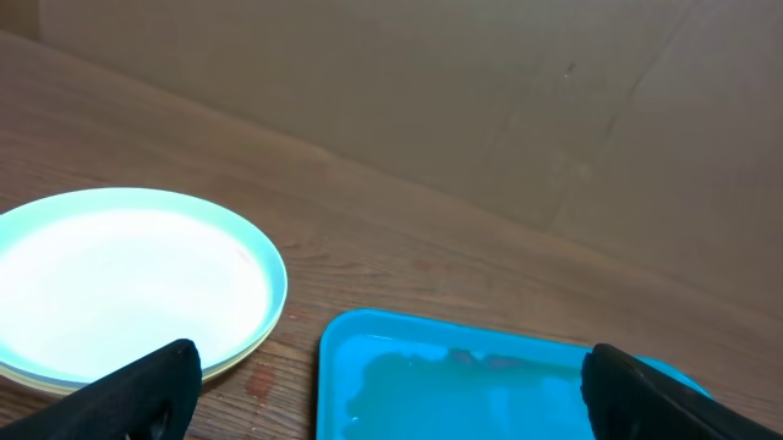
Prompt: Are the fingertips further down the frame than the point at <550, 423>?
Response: no

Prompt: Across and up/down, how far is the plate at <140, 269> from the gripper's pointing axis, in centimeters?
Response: left 18.5 cm; down 8.6 cm

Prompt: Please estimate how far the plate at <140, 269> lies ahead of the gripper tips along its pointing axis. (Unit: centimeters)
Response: about 17.2 cm

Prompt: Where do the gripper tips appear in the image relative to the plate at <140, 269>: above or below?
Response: below

